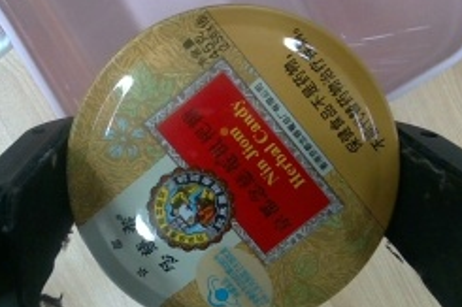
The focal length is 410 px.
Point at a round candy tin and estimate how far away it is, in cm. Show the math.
Position in the image: (232, 142)
Opposite edges: (68, 167), (396, 167)
Size in the image = 396 − 68 = 328 px
Physical size ≈ 6.7 cm
Distance = focal length × physical size ÷ size in the image = 410 × 6.7 ÷ 328 = 8.4 cm
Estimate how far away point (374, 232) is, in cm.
8.4
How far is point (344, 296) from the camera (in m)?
0.293
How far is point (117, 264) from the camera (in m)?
0.086
